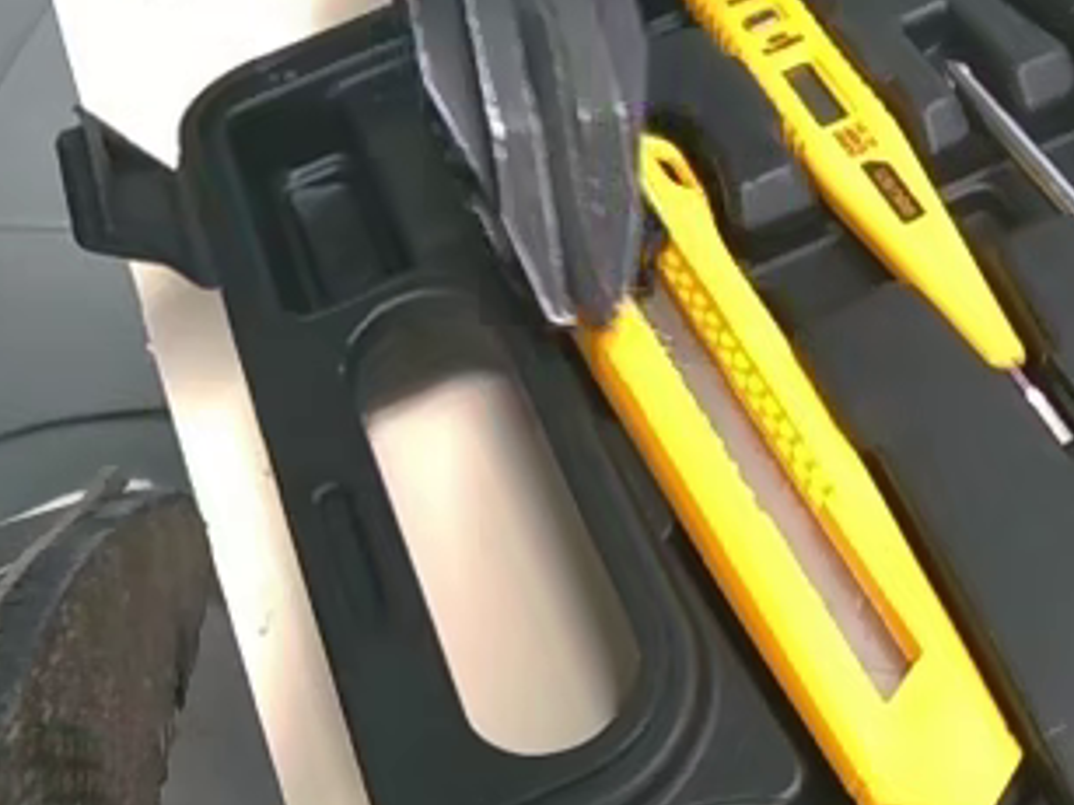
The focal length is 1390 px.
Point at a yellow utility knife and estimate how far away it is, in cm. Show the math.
Location: (781, 505)
Endpoints: (702, 548), (859, 456)
Size in the image = sqrt((859 - 702)**2 + (548 - 456)**2) = 182 px
Real size ~ 2.7 cm
Depth = focal length * real size / size in the image = 1390 * 2.7 / 182 = 20.6 cm
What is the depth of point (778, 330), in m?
0.22
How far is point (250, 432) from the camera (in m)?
0.25
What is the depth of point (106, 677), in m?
0.08
